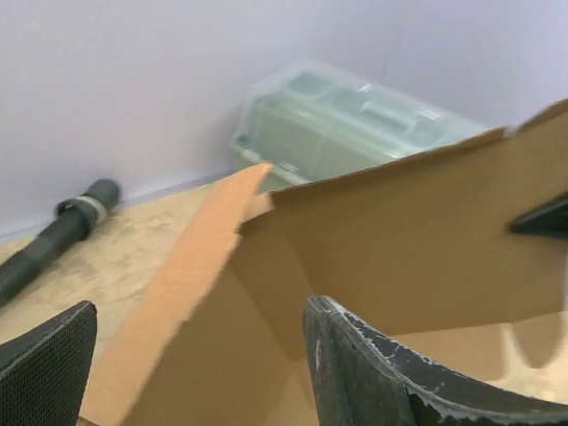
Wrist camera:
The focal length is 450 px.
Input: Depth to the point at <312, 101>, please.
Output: 69.7 cm
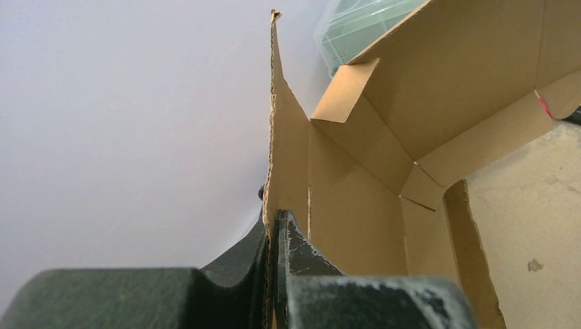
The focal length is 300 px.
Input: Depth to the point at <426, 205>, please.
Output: 41.4 cm
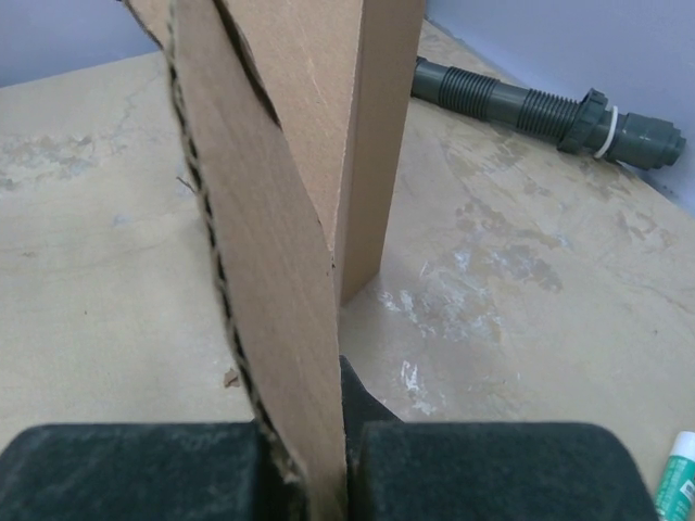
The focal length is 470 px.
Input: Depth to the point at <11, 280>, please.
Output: 42.2 cm
